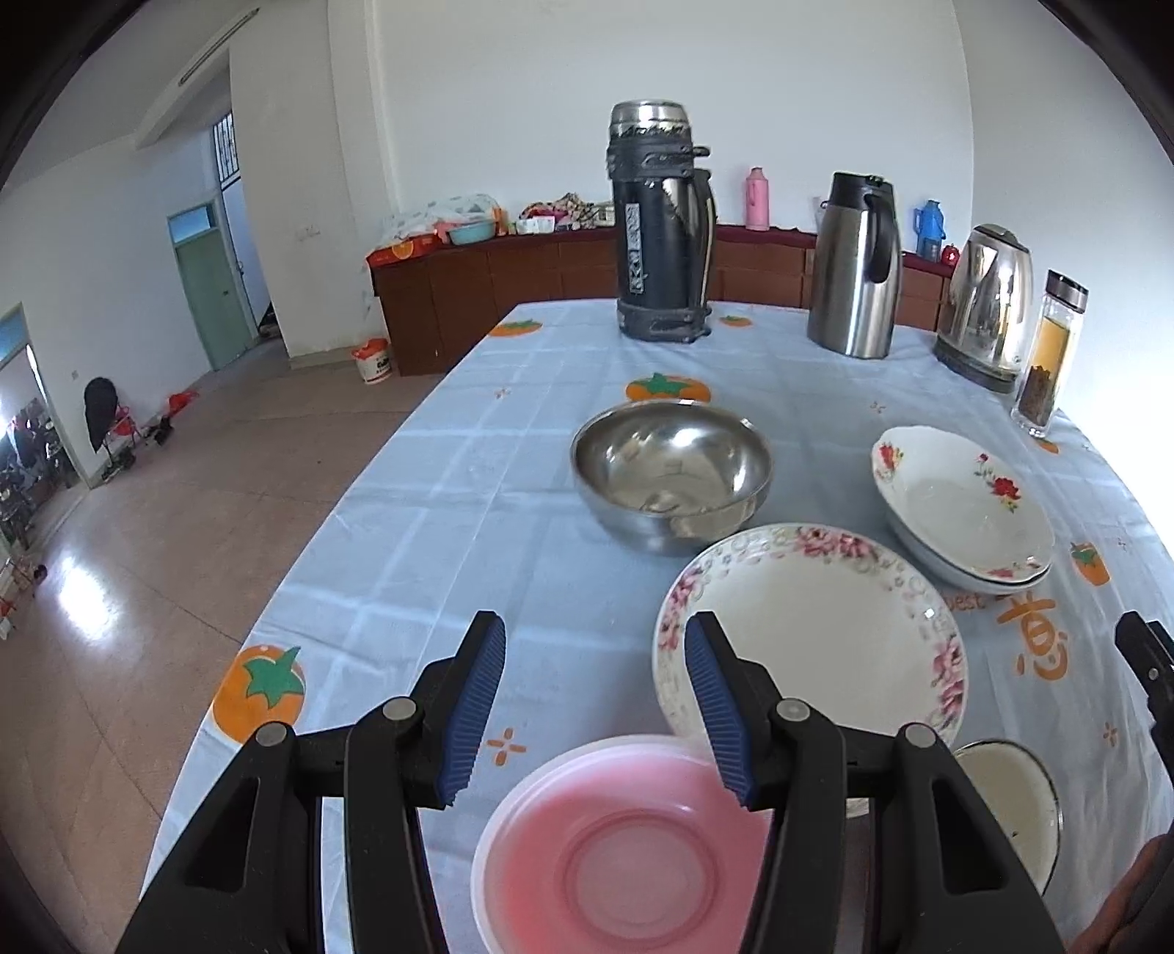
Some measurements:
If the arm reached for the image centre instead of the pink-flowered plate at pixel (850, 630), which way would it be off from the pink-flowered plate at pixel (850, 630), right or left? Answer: left
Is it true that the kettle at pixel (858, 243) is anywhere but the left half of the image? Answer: yes
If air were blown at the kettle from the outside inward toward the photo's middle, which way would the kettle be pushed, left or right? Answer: left
